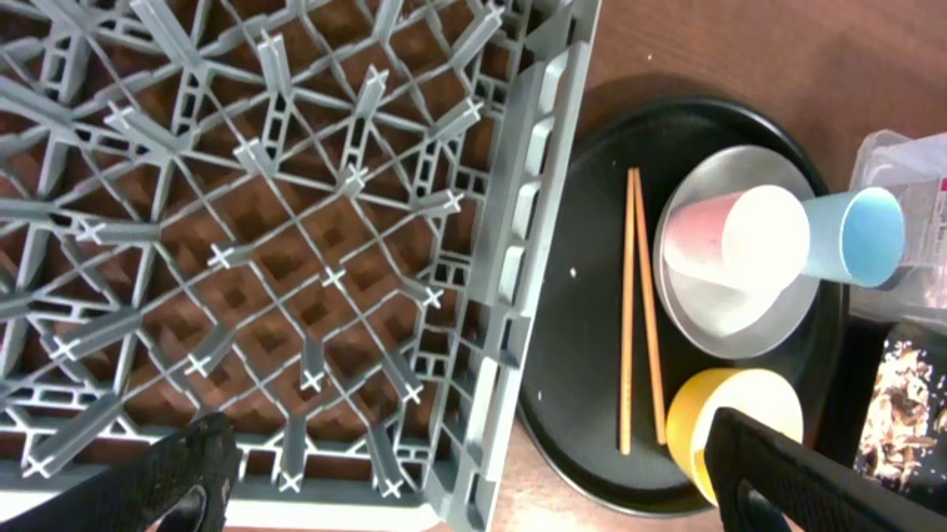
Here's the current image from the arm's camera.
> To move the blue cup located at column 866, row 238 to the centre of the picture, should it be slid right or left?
Left.
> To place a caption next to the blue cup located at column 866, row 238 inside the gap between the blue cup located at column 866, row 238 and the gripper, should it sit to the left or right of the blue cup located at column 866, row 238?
Left.
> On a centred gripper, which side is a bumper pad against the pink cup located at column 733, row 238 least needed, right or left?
Left.
